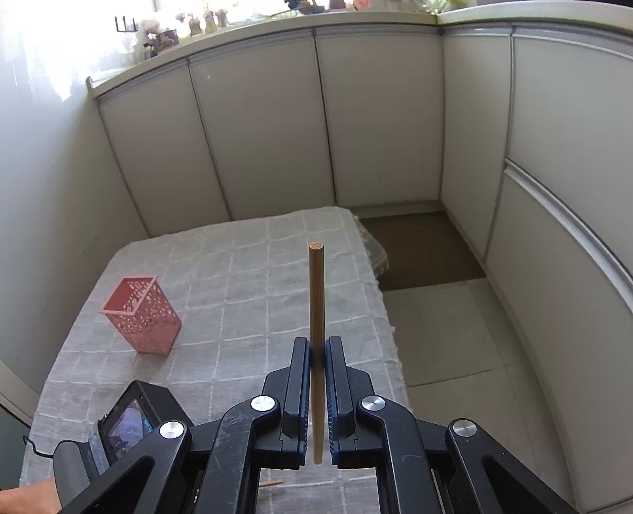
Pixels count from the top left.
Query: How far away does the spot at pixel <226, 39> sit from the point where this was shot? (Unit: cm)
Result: The spot at pixel <226, 39> sits about 59.9 cm away.
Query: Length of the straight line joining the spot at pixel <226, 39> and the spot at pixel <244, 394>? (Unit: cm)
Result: roughly 89.2 cm
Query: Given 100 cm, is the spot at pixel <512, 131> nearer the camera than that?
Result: Yes.
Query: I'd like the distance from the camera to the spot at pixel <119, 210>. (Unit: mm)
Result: Close to 821 mm.
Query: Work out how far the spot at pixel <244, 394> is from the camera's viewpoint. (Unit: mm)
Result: Somewhere near 304 mm.
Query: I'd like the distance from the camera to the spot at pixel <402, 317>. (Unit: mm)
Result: 720 mm, roughly.
